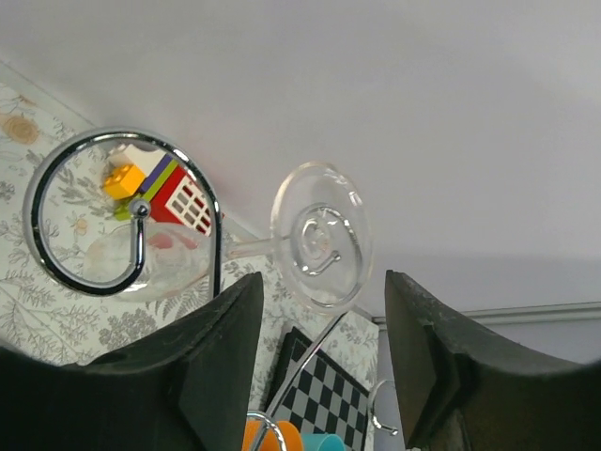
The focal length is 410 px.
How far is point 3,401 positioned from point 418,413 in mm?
80

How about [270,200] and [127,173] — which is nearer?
[127,173]

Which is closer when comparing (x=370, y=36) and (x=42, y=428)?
(x=42, y=428)

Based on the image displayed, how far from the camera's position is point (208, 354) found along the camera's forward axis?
80mm

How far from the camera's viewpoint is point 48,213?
0.42 metres

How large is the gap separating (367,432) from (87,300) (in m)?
0.63

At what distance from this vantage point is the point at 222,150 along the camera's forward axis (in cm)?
49.6

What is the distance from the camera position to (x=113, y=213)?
0.48 meters

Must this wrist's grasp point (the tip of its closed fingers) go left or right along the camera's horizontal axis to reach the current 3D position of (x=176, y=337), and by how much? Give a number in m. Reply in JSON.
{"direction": "left", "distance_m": 0.036}

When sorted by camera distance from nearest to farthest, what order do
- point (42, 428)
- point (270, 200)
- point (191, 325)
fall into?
point (42, 428) < point (191, 325) < point (270, 200)

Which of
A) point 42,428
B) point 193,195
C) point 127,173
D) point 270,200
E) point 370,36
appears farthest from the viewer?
point 270,200

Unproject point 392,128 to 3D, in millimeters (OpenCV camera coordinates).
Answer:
(98, -102, 418)

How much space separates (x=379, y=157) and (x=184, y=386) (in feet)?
1.39

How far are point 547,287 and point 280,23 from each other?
678 mm

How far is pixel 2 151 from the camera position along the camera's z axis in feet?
1.30

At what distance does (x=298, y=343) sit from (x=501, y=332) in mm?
475

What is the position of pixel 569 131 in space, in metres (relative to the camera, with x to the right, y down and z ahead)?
(0.271, -0.095, 0.383)

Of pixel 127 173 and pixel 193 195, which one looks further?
pixel 193 195

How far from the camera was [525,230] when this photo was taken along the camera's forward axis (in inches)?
21.91

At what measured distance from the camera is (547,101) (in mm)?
358

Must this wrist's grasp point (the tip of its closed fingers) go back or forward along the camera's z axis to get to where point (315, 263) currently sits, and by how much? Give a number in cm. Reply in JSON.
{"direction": "forward", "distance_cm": 4.0}

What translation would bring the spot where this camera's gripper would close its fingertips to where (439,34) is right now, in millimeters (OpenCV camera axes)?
(103, -175, 169)

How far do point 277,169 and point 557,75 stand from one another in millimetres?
315

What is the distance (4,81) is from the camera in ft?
1.35

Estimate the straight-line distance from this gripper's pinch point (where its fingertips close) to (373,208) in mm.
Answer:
421

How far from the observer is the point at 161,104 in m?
0.44

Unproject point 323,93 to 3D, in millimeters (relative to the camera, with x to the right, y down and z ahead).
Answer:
(23, -128, 392)
